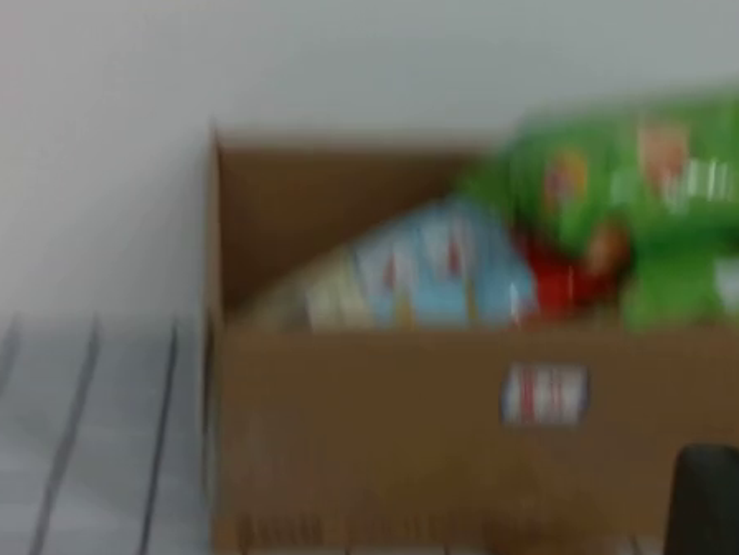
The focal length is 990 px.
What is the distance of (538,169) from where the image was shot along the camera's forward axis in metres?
0.481

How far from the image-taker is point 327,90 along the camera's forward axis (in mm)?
562

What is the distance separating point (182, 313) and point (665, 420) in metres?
0.317

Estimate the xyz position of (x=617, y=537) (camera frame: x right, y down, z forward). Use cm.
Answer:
(12.2, 12.8, 49.5)

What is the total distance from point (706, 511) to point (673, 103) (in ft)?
1.469

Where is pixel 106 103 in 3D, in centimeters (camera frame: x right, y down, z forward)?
(-14.6, -9.7, 55.2)

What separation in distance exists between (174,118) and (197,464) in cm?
19.3

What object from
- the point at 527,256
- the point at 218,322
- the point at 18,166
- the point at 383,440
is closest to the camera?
the point at 218,322

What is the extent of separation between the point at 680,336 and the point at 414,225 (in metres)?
0.168

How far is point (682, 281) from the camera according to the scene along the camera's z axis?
0.468m

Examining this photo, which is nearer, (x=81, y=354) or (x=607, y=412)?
(x=607, y=412)

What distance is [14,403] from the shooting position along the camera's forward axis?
553 millimetres

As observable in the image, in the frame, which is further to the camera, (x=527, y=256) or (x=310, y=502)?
(x=527, y=256)

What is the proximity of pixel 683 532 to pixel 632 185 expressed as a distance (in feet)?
1.237

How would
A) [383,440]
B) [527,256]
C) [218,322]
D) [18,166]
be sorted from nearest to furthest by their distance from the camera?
[218,322], [383,440], [527,256], [18,166]

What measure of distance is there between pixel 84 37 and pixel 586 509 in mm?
352

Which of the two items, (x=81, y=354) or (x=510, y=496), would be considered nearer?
(x=510, y=496)

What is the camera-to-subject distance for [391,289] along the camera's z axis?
506mm

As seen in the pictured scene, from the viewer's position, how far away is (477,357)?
41.4cm

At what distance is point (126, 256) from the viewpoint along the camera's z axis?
1.999ft

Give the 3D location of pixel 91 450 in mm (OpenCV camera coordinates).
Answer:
(-147, 91, 529)

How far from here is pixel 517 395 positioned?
428 millimetres

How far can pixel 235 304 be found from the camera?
2.011ft
